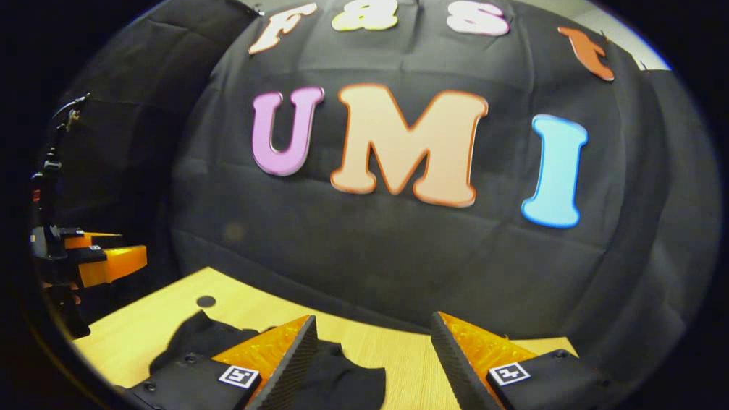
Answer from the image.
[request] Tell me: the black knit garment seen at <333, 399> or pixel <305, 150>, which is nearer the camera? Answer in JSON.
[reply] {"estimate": "black knit garment seen at <333, 399>"}
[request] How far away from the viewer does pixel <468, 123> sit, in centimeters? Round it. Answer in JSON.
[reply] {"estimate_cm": 46}
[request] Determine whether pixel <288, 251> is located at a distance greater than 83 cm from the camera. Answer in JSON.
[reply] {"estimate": false}
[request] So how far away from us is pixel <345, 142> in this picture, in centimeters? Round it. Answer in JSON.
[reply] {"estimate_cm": 53}
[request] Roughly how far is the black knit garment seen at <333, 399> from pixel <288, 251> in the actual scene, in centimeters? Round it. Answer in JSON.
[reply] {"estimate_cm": 42}
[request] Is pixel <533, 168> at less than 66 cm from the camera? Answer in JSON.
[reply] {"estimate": true}
